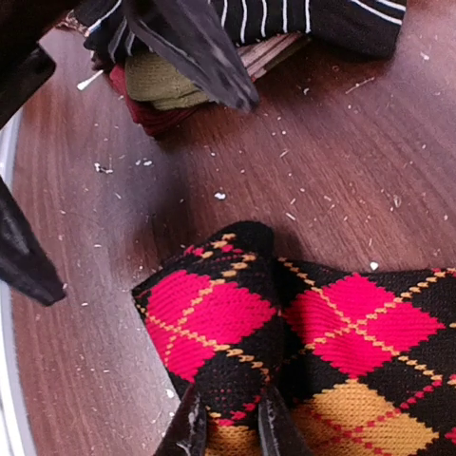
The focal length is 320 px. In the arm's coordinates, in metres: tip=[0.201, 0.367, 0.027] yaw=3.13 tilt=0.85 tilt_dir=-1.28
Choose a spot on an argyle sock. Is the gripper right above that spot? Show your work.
Argyle sock: at (405, 363)
Going straight down, the gripper lands at: (233, 399)
Gap right in the image ≈ 0.055 m
Gap up in the image ≈ 0.007 m
Image right, in the arm's axes = (cos(yaw), sin(yaw)) = (cos(3.13), sin(3.13)) = (-1.000, 0.012)
Image up, in the arm's axes = (-sin(yaw), cos(yaw)) = (-0.012, -1.000)
Move = gap right × image right + gap up × image up = 0.055 × (-1.000, 0.012) + 0.007 × (-0.012, -1.000) = (-0.055, -0.006) m
Target = tip + move = (0.201, 0.367) + (-0.055, -0.006) = (0.146, 0.361) m
Length of the move = √((-0.055)² + (-0.006)²) = 0.055 m
Lined up (within 0.02 m)? 0.055 ≥ 0.02, so no
